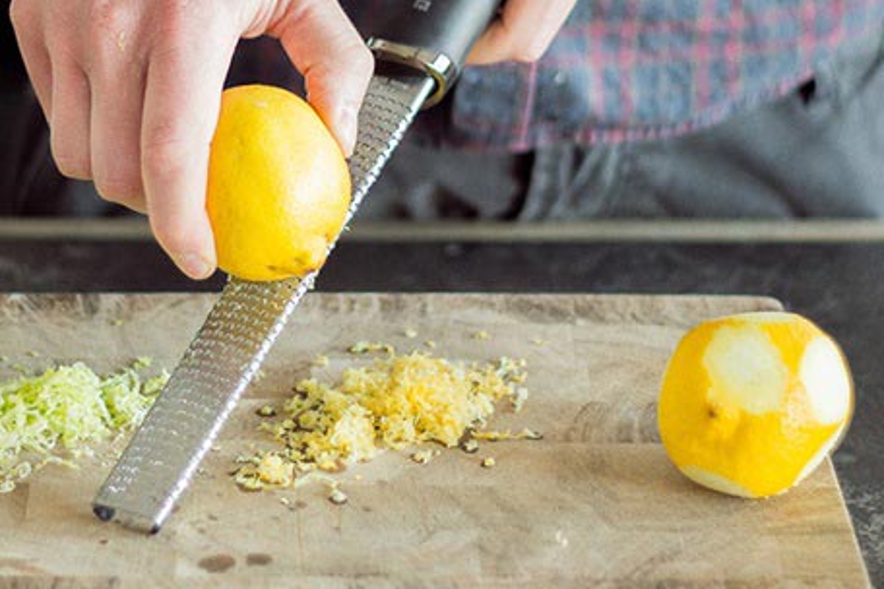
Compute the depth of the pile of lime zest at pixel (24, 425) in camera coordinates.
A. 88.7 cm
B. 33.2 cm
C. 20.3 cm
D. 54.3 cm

A

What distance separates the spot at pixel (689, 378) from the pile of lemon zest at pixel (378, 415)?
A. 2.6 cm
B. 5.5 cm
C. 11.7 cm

C

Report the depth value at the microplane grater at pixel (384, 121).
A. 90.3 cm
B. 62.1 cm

A

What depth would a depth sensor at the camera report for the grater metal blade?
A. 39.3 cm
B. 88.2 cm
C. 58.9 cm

B

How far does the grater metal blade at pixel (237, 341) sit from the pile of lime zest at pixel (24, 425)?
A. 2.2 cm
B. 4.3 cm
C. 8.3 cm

C

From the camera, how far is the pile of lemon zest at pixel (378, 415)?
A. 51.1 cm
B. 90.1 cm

B

